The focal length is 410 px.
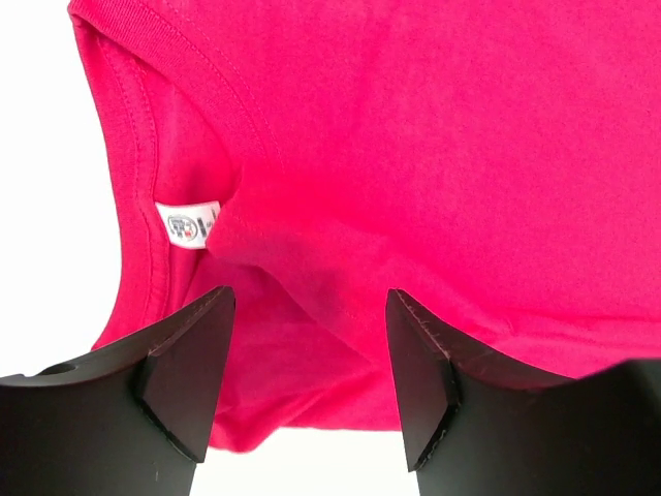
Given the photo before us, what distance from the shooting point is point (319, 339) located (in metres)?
0.223

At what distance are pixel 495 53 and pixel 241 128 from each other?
0.126 metres

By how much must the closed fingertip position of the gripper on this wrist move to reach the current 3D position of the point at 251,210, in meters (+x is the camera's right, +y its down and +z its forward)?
(-0.027, -0.036, 0.034)

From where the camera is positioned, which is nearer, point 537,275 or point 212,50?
point 212,50

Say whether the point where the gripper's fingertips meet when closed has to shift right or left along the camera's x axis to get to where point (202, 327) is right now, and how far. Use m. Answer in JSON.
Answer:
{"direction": "left", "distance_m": 0.028}

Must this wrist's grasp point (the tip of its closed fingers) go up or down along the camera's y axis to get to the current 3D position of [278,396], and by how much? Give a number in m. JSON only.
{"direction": "down", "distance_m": 0.066}

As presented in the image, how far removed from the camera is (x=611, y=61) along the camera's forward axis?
0.646 feet

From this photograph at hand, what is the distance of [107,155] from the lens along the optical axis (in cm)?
19.0

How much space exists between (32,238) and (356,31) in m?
0.192

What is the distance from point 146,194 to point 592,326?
0.271 meters

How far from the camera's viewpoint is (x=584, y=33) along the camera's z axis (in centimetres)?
19.2

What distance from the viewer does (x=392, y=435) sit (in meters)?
0.275

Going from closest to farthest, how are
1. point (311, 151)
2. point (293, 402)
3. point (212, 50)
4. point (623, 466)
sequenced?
point (623, 466), point (212, 50), point (311, 151), point (293, 402)

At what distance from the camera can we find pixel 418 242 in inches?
8.72

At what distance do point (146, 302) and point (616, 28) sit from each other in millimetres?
272

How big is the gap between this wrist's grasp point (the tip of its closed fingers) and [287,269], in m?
0.046

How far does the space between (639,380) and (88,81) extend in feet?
0.691

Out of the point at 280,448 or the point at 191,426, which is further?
the point at 280,448

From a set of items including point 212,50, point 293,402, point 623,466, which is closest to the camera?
point 623,466

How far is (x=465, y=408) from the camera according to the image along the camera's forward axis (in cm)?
6.5

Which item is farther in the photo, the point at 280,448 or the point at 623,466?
the point at 280,448

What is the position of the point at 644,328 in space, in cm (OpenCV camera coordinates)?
(20.8, 4.9, 25.8)

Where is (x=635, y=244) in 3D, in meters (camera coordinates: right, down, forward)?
(0.185, -0.004, 0.237)

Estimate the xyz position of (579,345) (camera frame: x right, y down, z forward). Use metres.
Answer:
(0.164, 0.060, 0.256)

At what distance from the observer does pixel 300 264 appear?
19.3 centimetres

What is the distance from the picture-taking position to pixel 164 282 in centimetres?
21.6

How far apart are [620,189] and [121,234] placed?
270 millimetres
